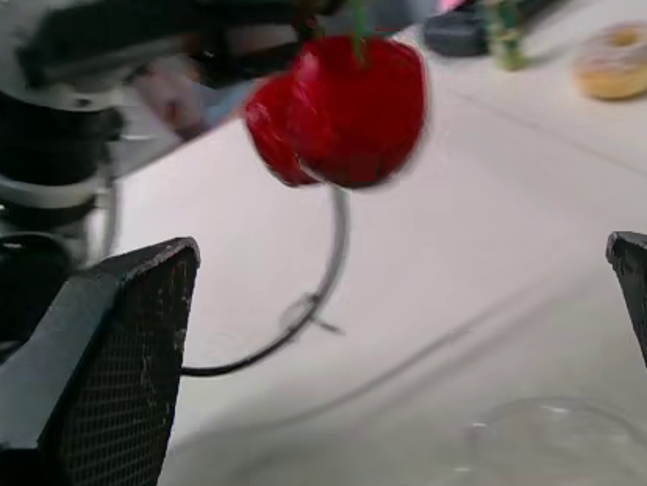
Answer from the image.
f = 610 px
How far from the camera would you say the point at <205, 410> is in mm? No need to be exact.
384

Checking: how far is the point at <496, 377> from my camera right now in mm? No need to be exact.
316

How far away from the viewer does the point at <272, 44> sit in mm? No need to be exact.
163

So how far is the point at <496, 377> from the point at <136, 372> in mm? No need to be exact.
271

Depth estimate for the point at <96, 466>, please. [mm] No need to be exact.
66

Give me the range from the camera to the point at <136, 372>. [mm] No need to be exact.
76

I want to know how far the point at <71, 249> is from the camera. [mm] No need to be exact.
326

